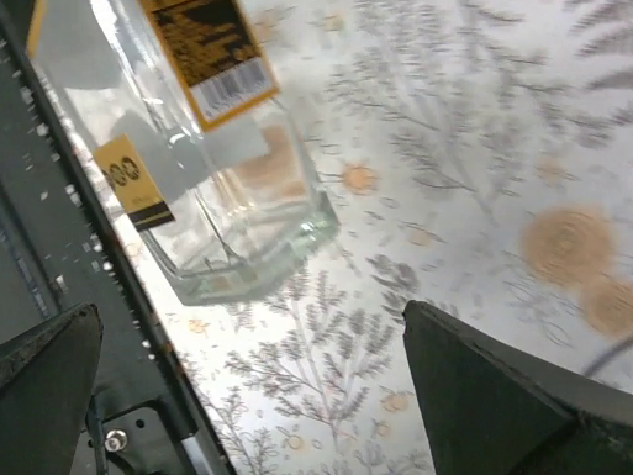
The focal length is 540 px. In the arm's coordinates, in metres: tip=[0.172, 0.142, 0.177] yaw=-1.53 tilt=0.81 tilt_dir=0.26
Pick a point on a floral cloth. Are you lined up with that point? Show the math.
Floral cloth: pixel (527, 83)
Where the gripper would land, going straight down: (321, 252)
Gap right in the picture: about 0.111 m
Gap up in the picture: about 0.093 m
Picture right, in the arm's axes = (cos(yaw), sin(yaw)) = (cos(-1.53), sin(-1.53)) = (0.041, -0.999)
Picture up, in the arm's axes = (-sin(yaw), cos(yaw)) = (0.999, 0.041)
Move = gap right * picture right + gap up * picture up = 0.111 * (0.041, -0.999) + 0.093 * (0.999, 0.041) = (0.097, -0.107) m
New position = tip + move = (0.172, 0.142) + (0.097, -0.107) = (0.269, 0.035) m
Length of the move = sqrt(0.097^2 + (-0.107)^2) = 0.144 m
Lined up (within 0.02 m)? 0.144 >= 0.02, so no
